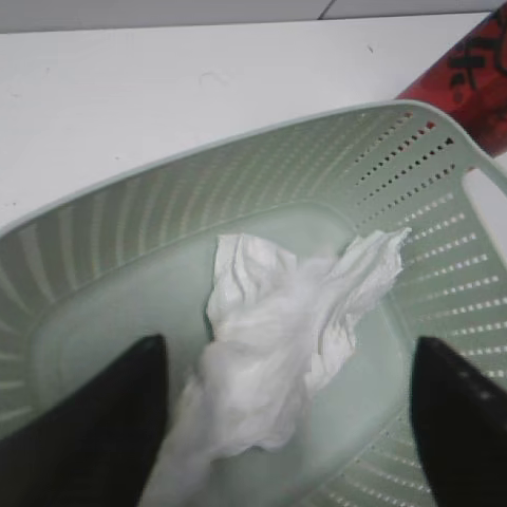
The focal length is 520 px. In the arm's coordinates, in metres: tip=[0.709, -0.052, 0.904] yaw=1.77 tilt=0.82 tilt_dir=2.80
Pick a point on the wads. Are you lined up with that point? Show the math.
Wads: pixel (289, 339)
Going straight down, the gripper lands at: (136, 385)
Offset right in the image ≈ 0.061 m
Offset up in the image ≈ 0.021 m
Image right, in the arm's axes = (cos(yaw), sin(yaw)) = (cos(1.77), sin(1.77)) = (-0.198, 0.980)
Image up, in the arm's axes = (-sin(yaw), cos(yaw)) = (-0.980, -0.198)
Move = offset right × image right + offset up × image up = 0.061 × (-0.198, 0.980) + 0.021 × (-0.980, -0.198) = (-0.033, 0.056) m
Goal = tip + move = (0.709, -0.052) + (-0.033, 0.056) = (0.676, 0.004) m
Length of the move = √((-0.033)² + 0.056²) = 0.065 m
Lined up (within 0.02 m)? 0.065 ≥ 0.02, so no
